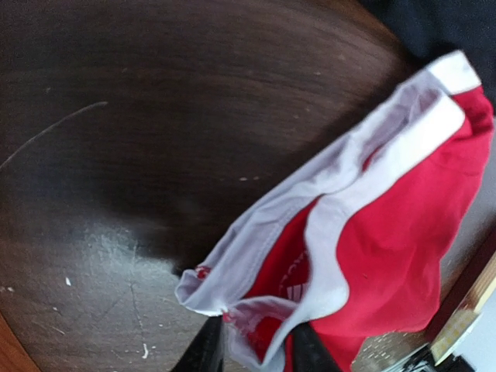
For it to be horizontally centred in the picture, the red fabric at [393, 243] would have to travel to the left.
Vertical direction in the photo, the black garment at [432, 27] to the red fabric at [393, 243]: down.
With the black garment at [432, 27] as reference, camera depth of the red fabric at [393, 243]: farther.
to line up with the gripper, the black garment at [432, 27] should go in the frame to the left.
